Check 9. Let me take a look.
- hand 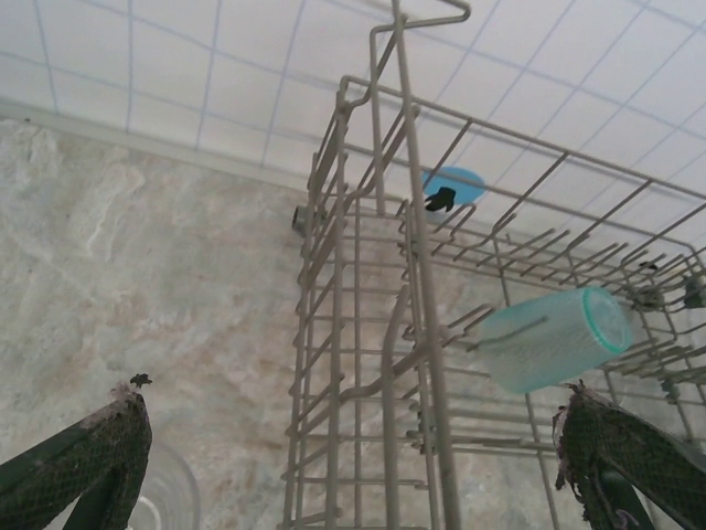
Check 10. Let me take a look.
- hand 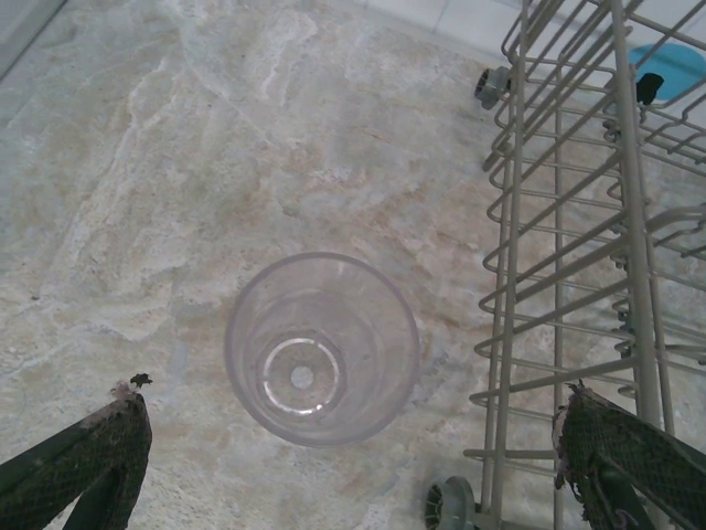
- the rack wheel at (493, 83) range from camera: 14.1 in.
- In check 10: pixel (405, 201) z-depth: 13.1 in.
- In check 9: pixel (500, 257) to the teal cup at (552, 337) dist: 8.6 in.
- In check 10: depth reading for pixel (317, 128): 13.4 in.
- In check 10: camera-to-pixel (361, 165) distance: 13.3 in.
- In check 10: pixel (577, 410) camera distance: 3.5 in.
